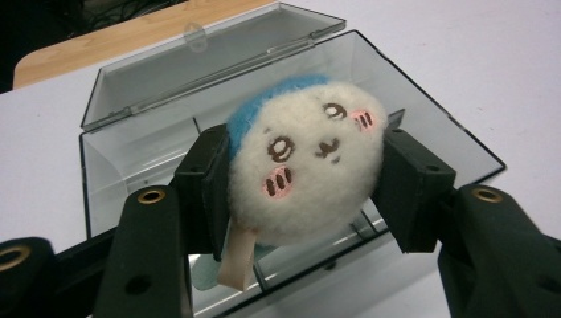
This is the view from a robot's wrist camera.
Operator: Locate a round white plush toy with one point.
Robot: (311, 159)
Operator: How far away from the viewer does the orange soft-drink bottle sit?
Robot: I can't tell, because I don't see any orange soft-drink bottle.
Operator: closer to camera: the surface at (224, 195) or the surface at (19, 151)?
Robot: the surface at (224, 195)
